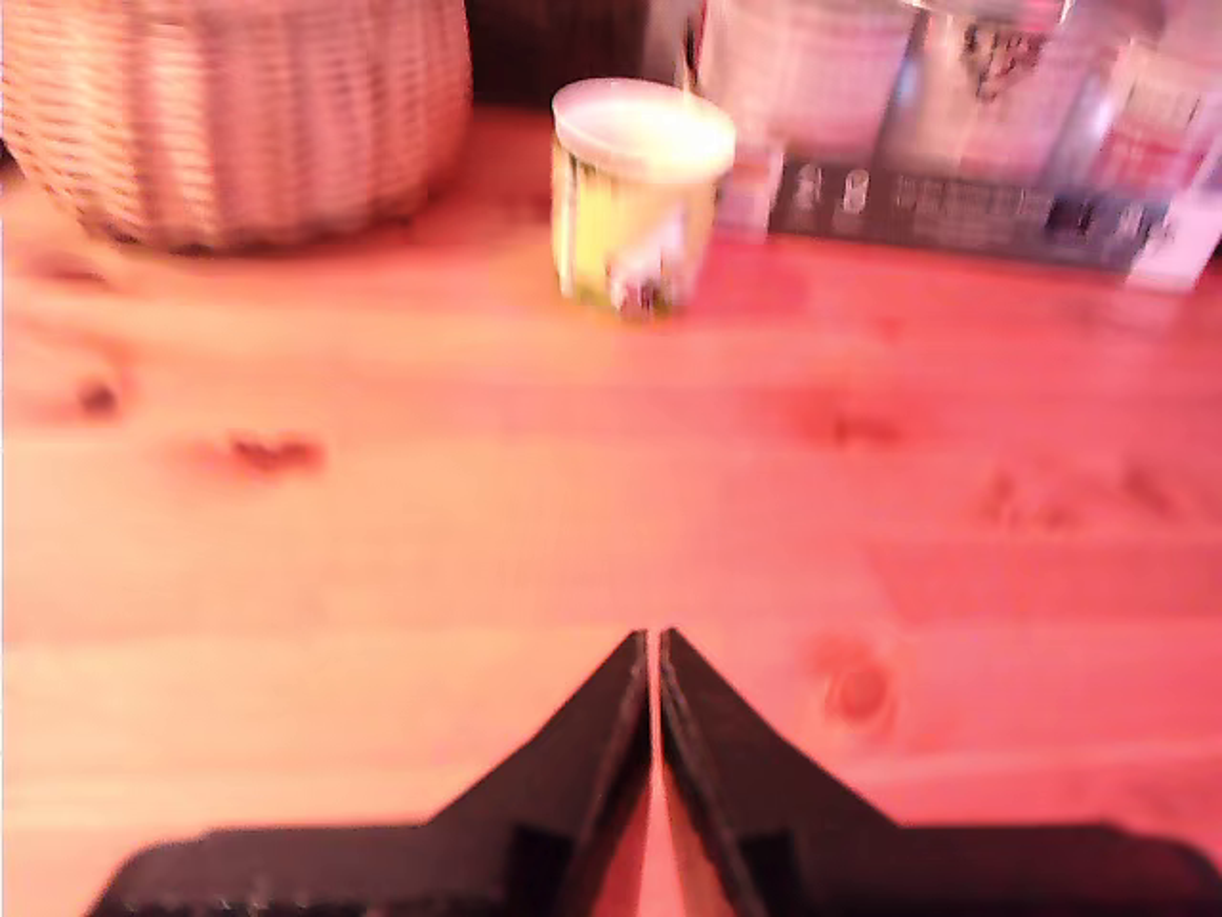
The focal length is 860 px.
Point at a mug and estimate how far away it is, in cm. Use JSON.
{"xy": [636, 195], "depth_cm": 36.3}
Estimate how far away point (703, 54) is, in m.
0.54
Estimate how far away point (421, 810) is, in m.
0.23
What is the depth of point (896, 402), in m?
0.40
